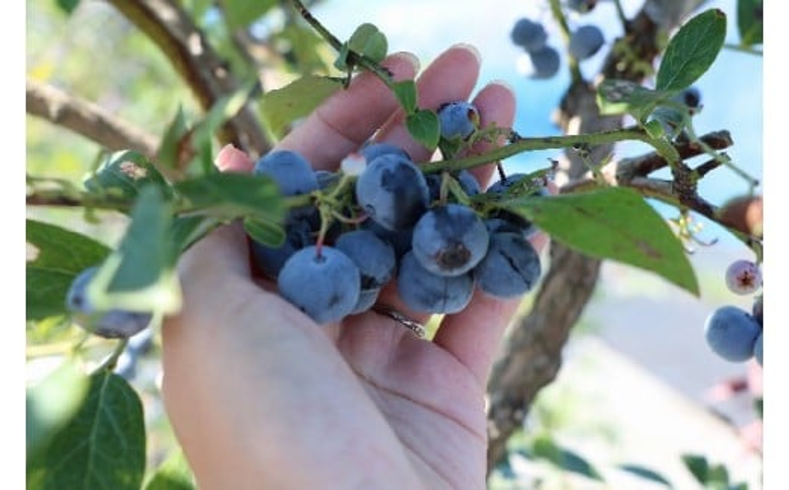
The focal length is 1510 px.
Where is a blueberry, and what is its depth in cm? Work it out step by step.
Position in the image: (102, 317)
Edges: (69, 292), (137, 332)
Size in pixels = sqrt((137 - 69)**2 + (332 - 292)**2) = 79 px
Actual size ~ 1.7 cm
Distance = focal length * actual size / size in pixels = 1510 * 1.7 / 79 = 32.5 cm
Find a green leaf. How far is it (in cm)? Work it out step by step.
Position in the image: (612, 229)
Edges: (504, 202), (692, 267)
Size in pixels = sqrt((692 - 504)**2 + (267 - 202)**2) = 199 px
Actual size ~ 4.0 cm
Distance = focal length * actual size / size in pixels = 1510 * 4.0 / 199 = 30.4 cm
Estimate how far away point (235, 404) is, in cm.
34.1
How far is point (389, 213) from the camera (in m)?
0.336
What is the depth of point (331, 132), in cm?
43.8
